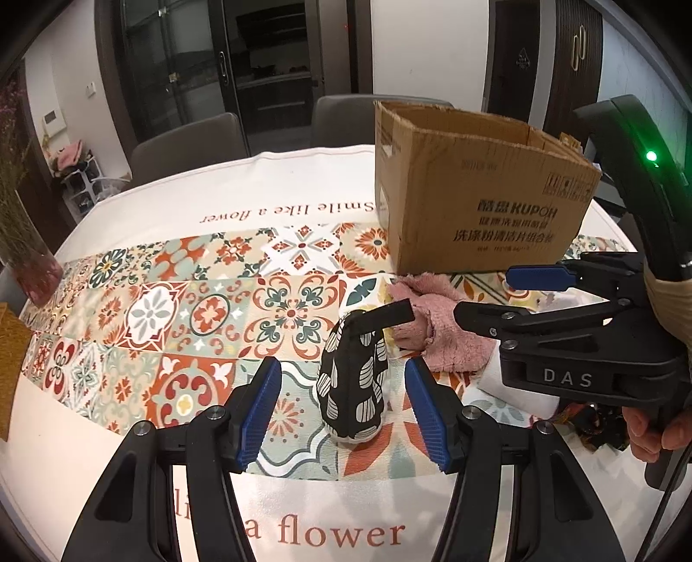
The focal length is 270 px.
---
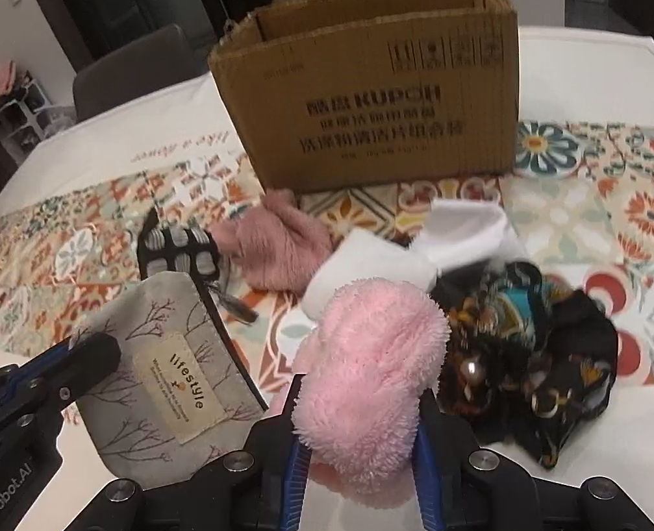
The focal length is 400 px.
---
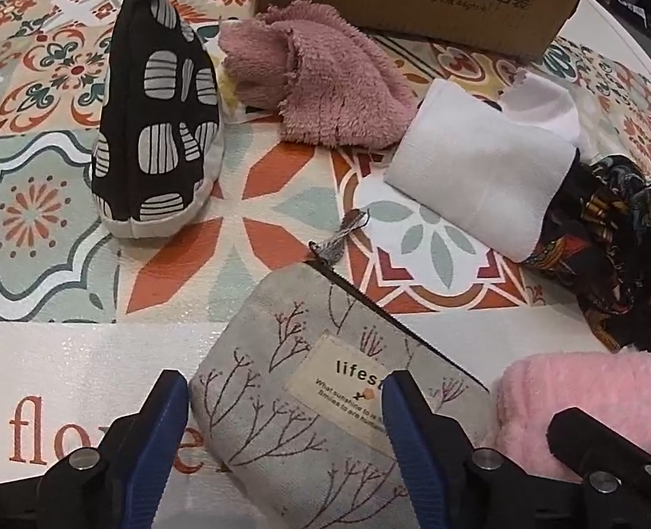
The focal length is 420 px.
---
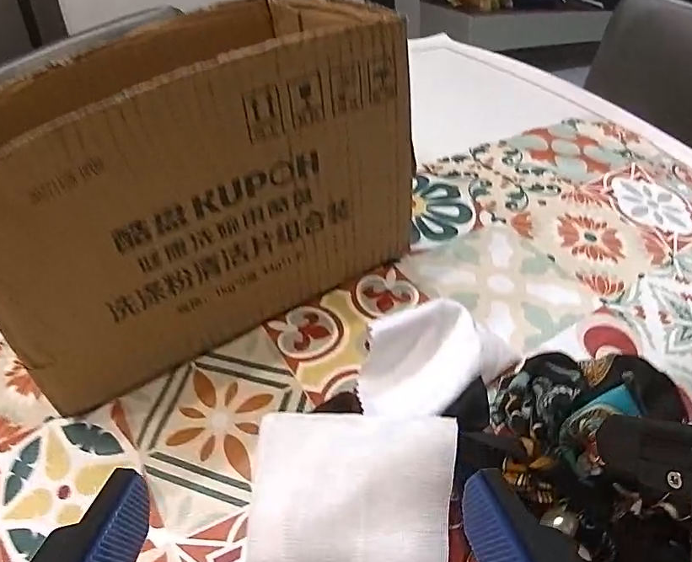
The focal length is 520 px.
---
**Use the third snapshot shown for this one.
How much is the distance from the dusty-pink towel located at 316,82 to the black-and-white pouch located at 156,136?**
8.2 centimetres

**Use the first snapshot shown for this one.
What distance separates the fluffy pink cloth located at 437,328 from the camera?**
18.4 centimetres

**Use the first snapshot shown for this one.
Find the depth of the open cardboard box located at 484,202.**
19.6 centimetres

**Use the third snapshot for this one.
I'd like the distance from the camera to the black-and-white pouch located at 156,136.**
12.2 centimetres

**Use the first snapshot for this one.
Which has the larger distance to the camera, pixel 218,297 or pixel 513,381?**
pixel 218,297

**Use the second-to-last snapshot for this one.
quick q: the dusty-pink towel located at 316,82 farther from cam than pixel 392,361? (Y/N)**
Y

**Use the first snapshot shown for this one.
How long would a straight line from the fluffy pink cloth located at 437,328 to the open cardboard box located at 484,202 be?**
11.7 centimetres

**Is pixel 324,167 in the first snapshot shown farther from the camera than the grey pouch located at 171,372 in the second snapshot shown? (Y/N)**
Y

